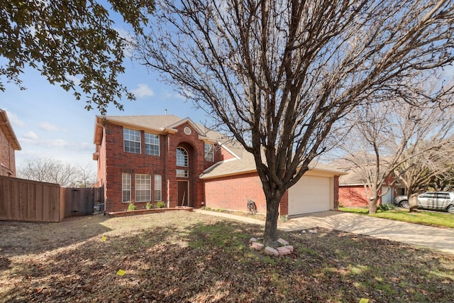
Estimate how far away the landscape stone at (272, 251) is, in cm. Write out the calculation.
Endpoints: (264, 249), (279, 254)
Real span ≈ 37.5 cm
Apparent span = √((279 - 264)² + (254 - 249)²) = 16 px
Focal length ≈ 200 px
Distance from the camera = focal length · real span / apparent span = 200 · 37.5 / 16 = 468.8 cm
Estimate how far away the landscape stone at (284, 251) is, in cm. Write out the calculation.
Endpoints: (278, 251), (290, 250)
Real span ≈ 30.6 cm
Apparent span = √((290 - 278)² + (251 - 250)²) = 12 px
Distance from the camera = focal length · real span / apparent span = 200 · 30.6 / 12 = 510.0 cm
